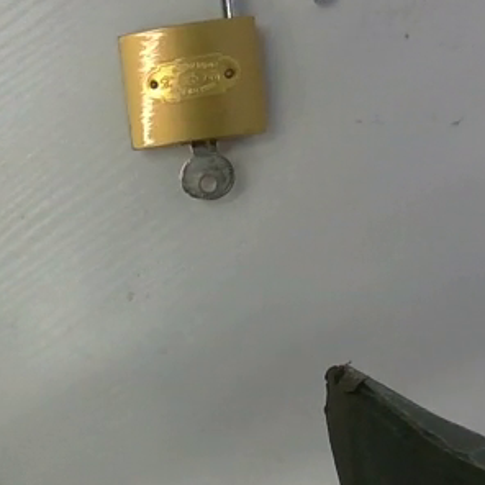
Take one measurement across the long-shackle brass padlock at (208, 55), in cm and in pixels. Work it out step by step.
Actual size ≈ 4.9 cm
Edges: (121, 62), (261, 52)
Apparent size = √((261 − 121)² + (62 − 52)²) = 140 px
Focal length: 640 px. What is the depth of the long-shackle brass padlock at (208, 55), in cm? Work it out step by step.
Depth = focal length × actual size / apparent size = 640 × 4.9 / 140 = 22.4 cm
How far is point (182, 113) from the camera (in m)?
0.221
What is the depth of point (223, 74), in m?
0.218
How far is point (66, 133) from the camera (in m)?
0.242
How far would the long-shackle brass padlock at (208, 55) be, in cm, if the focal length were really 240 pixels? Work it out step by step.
Depth = focal length × actual size / apparent size = 240 × 4.9 / 140 = 8.4 cm
